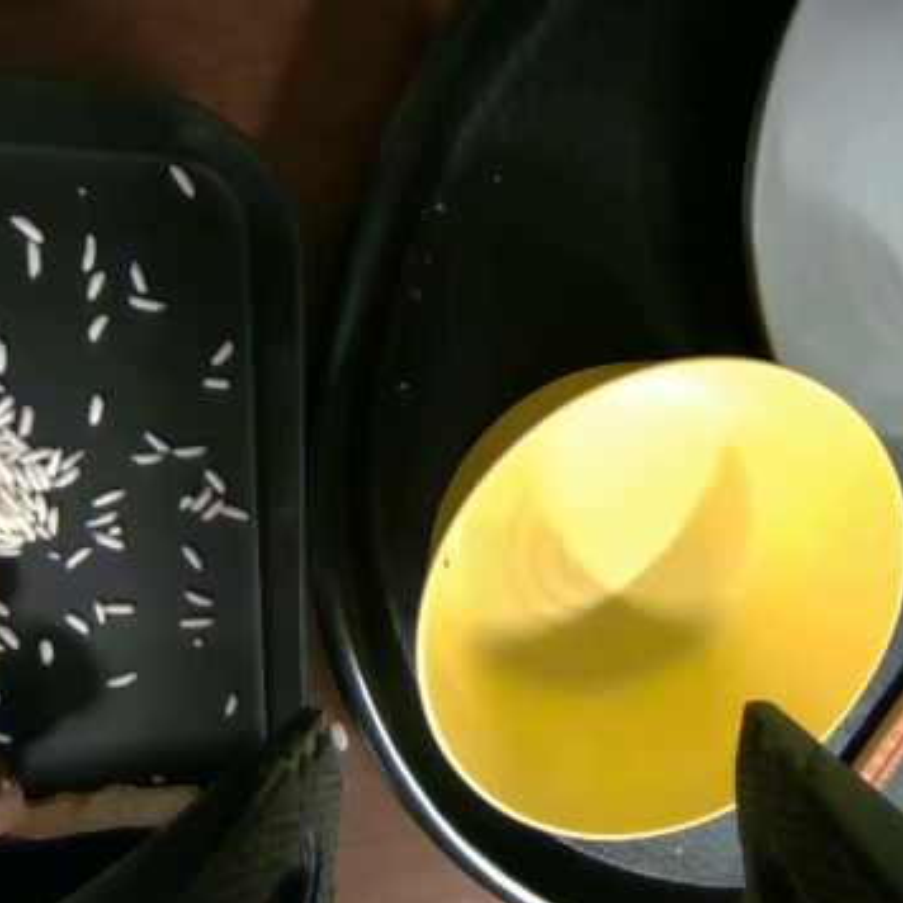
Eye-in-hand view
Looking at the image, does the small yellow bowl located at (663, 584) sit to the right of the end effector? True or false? True.
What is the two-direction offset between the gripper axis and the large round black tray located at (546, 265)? The gripper should go 0.2 centimeters to the right and 2.7 centimeters up.
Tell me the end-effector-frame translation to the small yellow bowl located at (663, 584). Using the gripper's own axes, the move from the fingertips to the small yellow bowl located at (663, 584) is 3.5 centimeters to the right, 6.2 centimeters down and 12.3 centimeters forward.
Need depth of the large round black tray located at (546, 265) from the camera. Around 20.1 centimeters.
